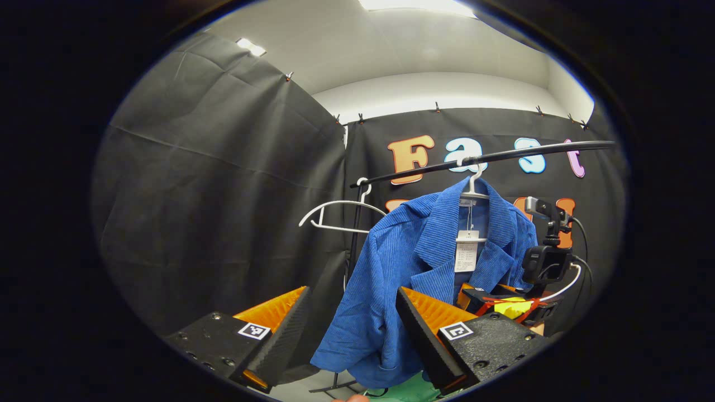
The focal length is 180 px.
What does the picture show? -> A robot gripper's view of a clothes rack with a garment and an empty hanger, in front of black curtains with colorful letters on them.
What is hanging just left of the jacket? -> It's an empty white clothes hanger.
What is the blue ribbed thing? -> It's a blue corduroy jacket.
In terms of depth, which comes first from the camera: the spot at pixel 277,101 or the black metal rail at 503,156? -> The black metal rail at 503,156.
